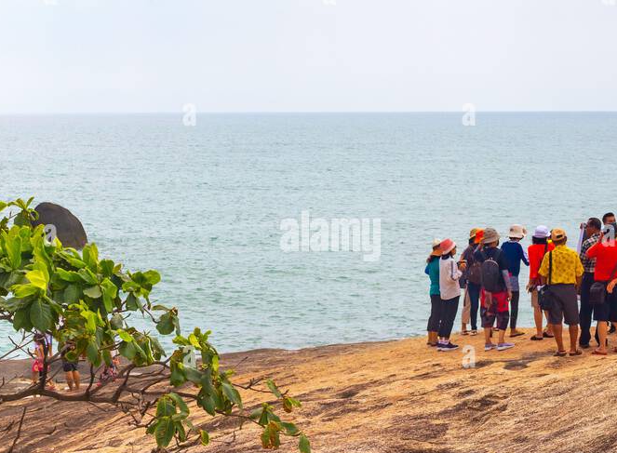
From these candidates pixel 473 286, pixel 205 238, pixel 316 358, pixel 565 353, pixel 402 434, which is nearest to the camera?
pixel 402 434

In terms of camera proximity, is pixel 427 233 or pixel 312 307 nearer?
pixel 312 307

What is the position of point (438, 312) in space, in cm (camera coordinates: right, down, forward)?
(219, 144, 1824)

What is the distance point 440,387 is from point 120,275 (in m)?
9.25

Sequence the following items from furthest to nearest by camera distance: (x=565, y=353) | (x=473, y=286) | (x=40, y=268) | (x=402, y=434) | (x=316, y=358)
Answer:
(x=316, y=358) > (x=473, y=286) > (x=565, y=353) > (x=402, y=434) > (x=40, y=268)

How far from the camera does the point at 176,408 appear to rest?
19.2 feet

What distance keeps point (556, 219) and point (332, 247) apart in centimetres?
2185

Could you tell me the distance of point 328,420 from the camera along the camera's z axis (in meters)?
13.8

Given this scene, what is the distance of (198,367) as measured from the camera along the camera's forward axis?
6099 mm

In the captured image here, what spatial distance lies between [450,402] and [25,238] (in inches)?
351

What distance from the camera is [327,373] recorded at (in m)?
18.2

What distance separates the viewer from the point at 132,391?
265 inches

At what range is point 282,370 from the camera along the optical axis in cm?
2081

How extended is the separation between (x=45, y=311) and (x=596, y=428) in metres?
7.35

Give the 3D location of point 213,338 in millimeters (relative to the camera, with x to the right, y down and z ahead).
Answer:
(-3278, 3861, 37616)

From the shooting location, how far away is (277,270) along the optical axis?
50.6m

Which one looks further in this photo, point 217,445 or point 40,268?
point 217,445

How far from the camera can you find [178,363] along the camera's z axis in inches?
227

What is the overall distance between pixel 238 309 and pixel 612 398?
98.1 feet

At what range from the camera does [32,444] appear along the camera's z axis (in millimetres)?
16663

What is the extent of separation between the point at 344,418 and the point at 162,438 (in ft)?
27.0

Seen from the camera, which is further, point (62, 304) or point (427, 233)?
point (427, 233)

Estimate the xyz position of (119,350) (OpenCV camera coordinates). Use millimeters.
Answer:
(-985, 646, 5683)
